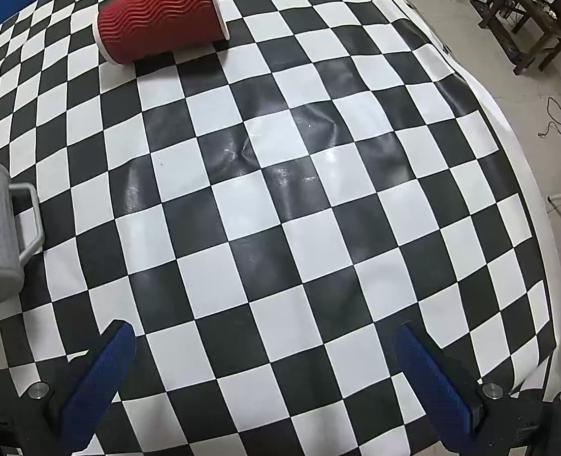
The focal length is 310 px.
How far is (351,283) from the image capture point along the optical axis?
0.210 meters

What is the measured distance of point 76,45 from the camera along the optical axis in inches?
9.86

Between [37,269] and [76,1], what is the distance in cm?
35.9

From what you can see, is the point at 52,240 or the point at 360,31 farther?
the point at 360,31

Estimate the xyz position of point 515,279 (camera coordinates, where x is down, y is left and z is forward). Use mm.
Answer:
(43, -208, 218)

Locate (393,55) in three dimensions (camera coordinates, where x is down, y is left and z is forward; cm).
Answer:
(-17.0, -11.4, 26.2)

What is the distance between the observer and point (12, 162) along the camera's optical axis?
0.711ft

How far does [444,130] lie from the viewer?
0.244 m

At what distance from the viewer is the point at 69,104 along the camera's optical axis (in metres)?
0.232

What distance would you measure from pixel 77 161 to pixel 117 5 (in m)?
0.139

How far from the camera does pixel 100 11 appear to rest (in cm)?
18.9

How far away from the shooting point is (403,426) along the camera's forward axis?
0.613ft

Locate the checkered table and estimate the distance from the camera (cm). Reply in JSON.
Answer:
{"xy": [319, 218], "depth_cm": 21.9}

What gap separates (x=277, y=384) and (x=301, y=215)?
11.8cm

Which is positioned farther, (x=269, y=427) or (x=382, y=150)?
(x=382, y=150)

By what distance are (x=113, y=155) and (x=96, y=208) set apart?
0.150 feet

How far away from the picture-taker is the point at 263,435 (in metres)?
0.182

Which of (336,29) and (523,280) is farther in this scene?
(336,29)
